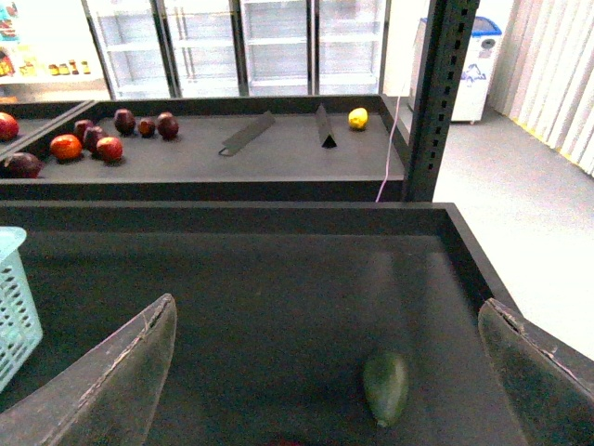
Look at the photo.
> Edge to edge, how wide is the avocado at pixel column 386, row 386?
0.055 metres.
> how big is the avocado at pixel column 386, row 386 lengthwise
0.094 metres.
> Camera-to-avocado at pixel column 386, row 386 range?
0.463 metres.
